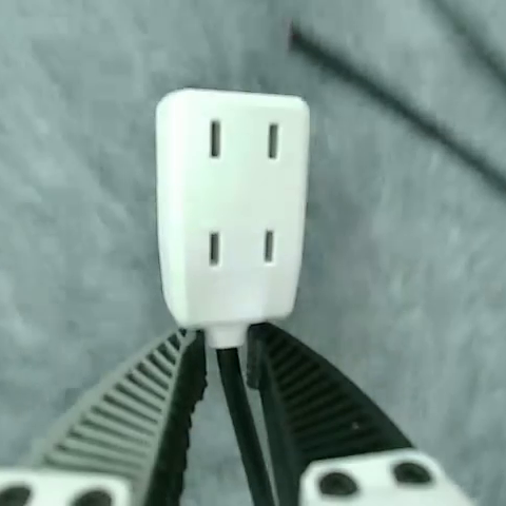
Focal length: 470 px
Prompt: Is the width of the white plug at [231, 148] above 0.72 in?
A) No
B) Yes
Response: B) Yes

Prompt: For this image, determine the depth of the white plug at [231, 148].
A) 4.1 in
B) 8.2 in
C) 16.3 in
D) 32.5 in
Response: A) 4.1 in

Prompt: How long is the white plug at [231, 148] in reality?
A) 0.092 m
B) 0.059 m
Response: B) 0.059 m

